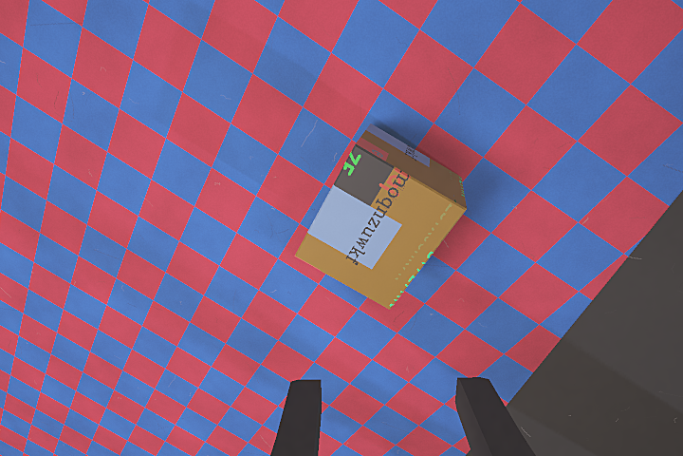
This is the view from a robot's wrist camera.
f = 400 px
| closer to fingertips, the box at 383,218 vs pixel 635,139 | The box at 383,218 |
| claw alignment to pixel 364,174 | 0.1 inches left, then 1.4 inches up |
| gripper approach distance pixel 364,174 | 4.1 inches |
